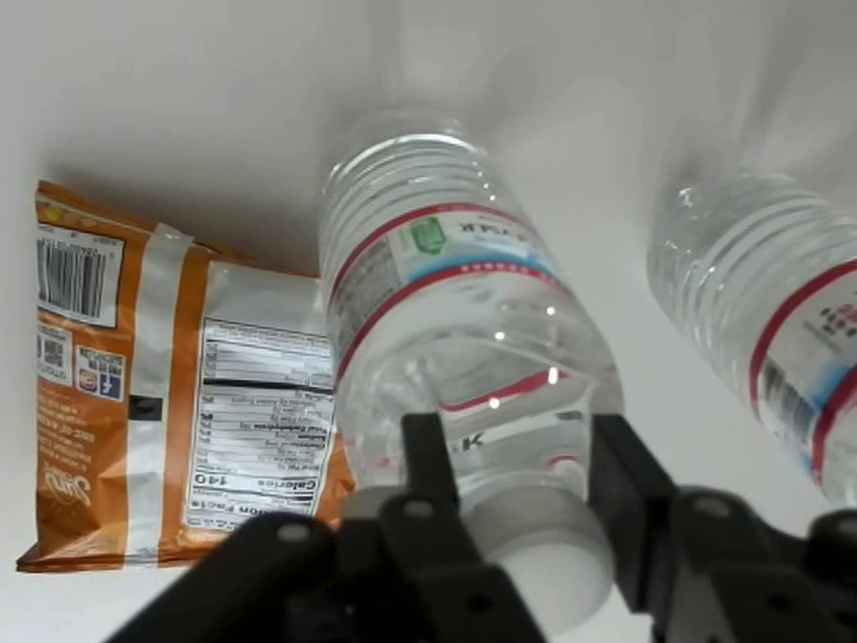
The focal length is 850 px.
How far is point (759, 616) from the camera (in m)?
0.094
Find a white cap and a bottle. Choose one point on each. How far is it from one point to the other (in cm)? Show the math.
White cap: pixel (536, 530), depth ~ 14.6 cm
Bottle: pixel (468, 344), depth ~ 18.6 cm
Difference across the image ~ 3.4 cm
Depth difference = 18.6 - 14.6 = 4.0 cm
Straight-line distance = sqrt(difference across the image**2 + depth difference**2) = sqrt(3.4**2 + 4.0**2) = 5.2 cm
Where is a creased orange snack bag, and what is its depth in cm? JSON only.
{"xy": [189, 443], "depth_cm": 32.2}
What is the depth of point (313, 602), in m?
0.115
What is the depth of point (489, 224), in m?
0.218
